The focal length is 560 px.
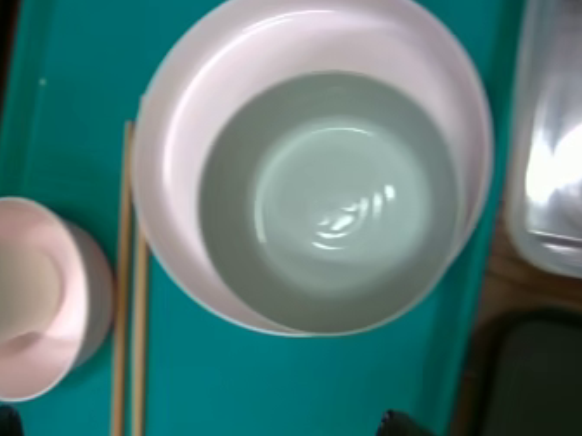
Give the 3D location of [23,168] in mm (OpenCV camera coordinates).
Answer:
(-184, -34, 365)

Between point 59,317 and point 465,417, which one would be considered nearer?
point 465,417

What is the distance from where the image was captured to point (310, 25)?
1.010 feet

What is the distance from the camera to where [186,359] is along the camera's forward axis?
12.89 inches

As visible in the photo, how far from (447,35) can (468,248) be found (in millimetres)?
100

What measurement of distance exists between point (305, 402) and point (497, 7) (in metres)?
0.223

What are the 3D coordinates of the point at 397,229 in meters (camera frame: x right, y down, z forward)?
(0.052, 0.006, 0.295)

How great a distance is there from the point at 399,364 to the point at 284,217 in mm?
96

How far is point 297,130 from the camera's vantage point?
30.8 centimetres

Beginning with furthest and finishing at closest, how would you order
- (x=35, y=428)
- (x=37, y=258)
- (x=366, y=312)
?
(x=35, y=428) → (x=37, y=258) → (x=366, y=312)

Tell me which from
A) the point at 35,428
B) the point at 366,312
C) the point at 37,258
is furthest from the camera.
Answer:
the point at 35,428

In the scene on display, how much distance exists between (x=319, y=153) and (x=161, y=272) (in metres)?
0.118

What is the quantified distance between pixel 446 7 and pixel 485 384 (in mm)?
188

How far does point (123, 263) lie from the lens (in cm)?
33.5

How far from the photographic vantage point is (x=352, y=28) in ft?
0.989

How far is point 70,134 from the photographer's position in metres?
0.357

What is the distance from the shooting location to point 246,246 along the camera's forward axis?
306 millimetres

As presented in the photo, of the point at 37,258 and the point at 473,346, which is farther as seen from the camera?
the point at 37,258

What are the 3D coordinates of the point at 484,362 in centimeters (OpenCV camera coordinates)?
(9.1, 7.0, 28.6)

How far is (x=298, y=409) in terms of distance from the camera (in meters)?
0.309

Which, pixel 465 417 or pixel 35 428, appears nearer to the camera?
pixel 465 417

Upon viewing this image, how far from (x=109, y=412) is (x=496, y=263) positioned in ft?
0.782

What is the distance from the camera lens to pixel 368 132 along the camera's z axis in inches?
11.90
